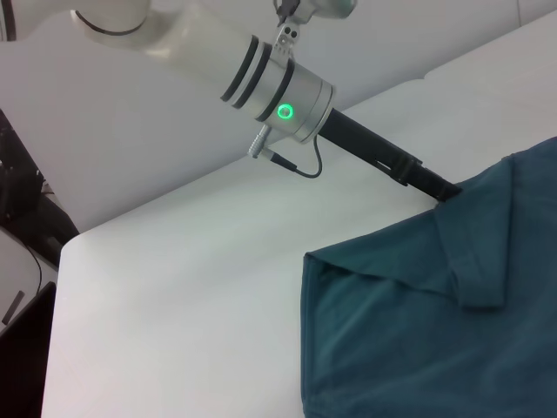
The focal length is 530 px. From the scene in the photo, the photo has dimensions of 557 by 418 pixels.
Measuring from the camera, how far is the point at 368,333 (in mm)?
388

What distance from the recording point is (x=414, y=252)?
1.469 feet

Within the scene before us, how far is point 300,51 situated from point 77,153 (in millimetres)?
349

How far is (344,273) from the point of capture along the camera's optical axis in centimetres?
45.8

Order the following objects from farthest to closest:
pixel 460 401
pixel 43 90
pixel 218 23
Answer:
pixel 43 90, pixel 218 23, pixel 460 401

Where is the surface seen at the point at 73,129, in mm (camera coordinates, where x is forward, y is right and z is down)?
(716, -283, -110)

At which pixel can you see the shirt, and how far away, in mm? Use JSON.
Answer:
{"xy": [418, 331], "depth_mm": 376}

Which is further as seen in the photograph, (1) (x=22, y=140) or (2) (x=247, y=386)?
(1) (x=22, y=140)

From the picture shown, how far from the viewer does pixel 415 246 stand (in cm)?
45.5

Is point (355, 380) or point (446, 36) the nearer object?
point (355, 380)

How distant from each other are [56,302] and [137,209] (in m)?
0.20

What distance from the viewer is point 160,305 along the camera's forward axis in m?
0.53

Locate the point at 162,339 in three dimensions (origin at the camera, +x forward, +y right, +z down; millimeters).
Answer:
(482, -111, 117)

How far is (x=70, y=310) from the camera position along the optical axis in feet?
1.92

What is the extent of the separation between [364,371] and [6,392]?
47.3 cm

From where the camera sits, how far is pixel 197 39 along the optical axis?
1.342ft

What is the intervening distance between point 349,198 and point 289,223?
7.2cm

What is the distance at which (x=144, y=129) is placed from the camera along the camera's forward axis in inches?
29.40
